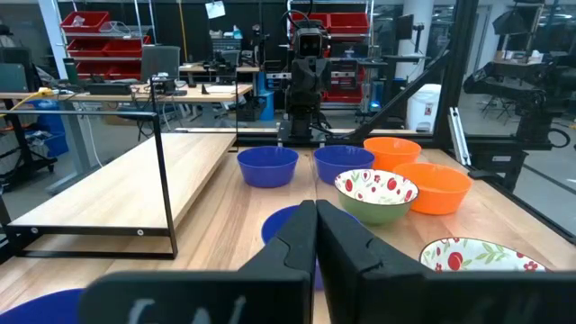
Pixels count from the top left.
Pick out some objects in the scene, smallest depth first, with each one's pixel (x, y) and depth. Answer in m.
white floral plate: [448, 254]; 0.305 m
green floral bowl: [372, 196]; 0.481 m
orange bowl: [442, 189]; 0.516 m
blue bowl: [269, 166]; 0.521 m
blue bowl: [331, 161]; 0.625 m
orange bowl: [389, 152]; 0.678 m
red storage bin: [130, 69]; 3.550 m
red storage bin: [77, 47]; 3.551 m
red storage bin: [128, 48]; 3.585 m
red storage bin: [94, 21]; 3.589 m
computer monitor: [404, 24]; 3.626 m
red storage bin: [340, 22]; 3.664 m

